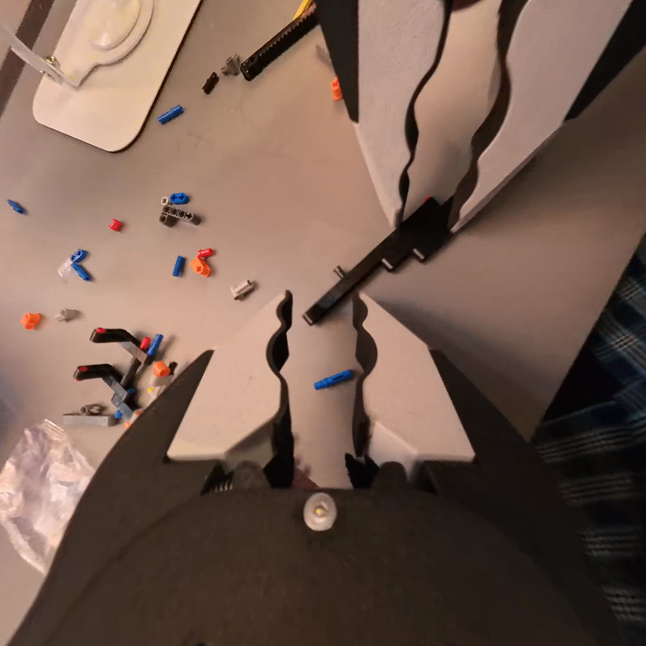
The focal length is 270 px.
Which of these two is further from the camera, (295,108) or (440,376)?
(295,108)

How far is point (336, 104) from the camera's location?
18.7cm

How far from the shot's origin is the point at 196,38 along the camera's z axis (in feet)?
0.760

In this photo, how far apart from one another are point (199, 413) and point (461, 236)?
15.6 cm

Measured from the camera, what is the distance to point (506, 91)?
9.3 cm

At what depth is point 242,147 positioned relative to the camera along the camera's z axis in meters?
0.206

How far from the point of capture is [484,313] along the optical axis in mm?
147

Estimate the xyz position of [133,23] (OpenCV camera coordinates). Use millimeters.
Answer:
(-171, -270, 245)

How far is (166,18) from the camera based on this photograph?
24.0 centimetres

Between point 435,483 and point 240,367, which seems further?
point 240,367

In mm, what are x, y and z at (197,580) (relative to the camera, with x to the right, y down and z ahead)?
(-19, 39, 42)

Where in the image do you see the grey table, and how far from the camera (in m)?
[280, 167], 0.194 m

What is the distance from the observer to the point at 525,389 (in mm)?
137

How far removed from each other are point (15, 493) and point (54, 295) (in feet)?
0.564

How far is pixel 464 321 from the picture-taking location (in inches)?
5.87

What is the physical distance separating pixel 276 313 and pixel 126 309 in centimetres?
17.8

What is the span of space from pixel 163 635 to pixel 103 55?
0.406 m
